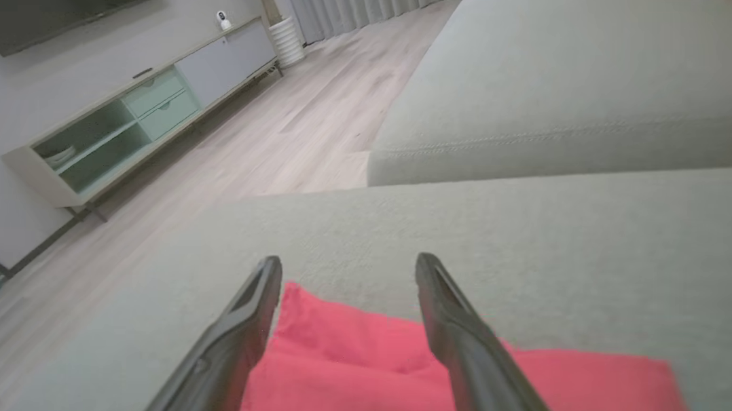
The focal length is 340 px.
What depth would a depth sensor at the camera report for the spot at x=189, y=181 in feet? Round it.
About 6 feet.
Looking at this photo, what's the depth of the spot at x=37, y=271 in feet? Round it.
About 5 feet.
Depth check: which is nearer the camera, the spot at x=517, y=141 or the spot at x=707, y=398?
The spot at x=707, y=398.
